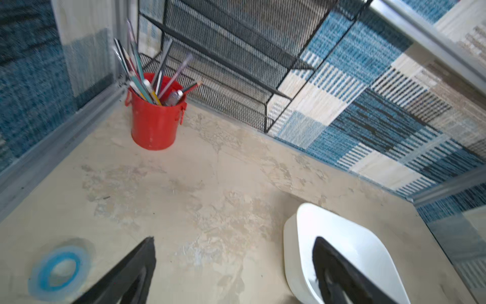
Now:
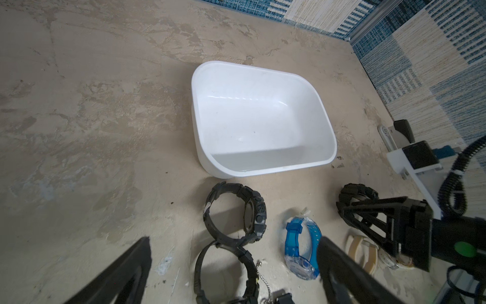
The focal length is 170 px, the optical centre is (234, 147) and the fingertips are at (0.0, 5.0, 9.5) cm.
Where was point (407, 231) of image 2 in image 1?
out of view
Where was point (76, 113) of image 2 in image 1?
[220, 208]
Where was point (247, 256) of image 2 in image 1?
out of view
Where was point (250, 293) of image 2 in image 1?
out of view
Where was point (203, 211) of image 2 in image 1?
out of view
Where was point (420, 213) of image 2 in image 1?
out of view
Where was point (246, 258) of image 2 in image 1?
out of view
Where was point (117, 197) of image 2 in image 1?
[230, 282]
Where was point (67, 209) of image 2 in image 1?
[204, 277]
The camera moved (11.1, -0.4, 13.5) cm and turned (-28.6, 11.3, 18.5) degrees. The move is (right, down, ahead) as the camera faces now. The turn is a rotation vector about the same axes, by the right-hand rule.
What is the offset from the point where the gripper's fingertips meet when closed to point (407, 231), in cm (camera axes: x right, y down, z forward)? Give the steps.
Same point in image 1: out of view, so can't triangulate
Estimated depth: about 22.3 cm
Right of the camera: about 22.7 cm
Down from the camera: about 10.3 cm
From the fingertips = (right, down, depth) - fingertips = (22.7, 10.3, 22.3) - (0.0, 5.0, 9.5) = (22.7, 5.3, 12.8) cm
Would closing now pinch that exact spot? no
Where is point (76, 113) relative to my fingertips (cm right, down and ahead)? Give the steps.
Same point in image 1: (220, 208)
Lens distortion: small
With the camera's turn undone = (220, 208) rotated by (28.6, -11.3, -18.5) degrees = (193, 129)
Parallax in x = 193 - 76 = 117 px
Pixels from centre = 193 - 234 = -41 px
Depth = (focal length * move right - pixels from centre * move ahead) / parallax = (170 * 11.1 - (-41) * 13.5) / 117 = (1887 - (-553.5)) / 117 = 2440.5 / 117 = 20.9 cm
Right of the camera: about -19.5 cm
Down from the camera: about -3.9 cm
From the fingertips = (right, down, depth) - fingertips = (-19.5, -3.9, 20.9) - (0.0, 5.0, 9.5) = (-19.5, -8.9, 11.4) cm
Would closing now pinch that exact spot? no
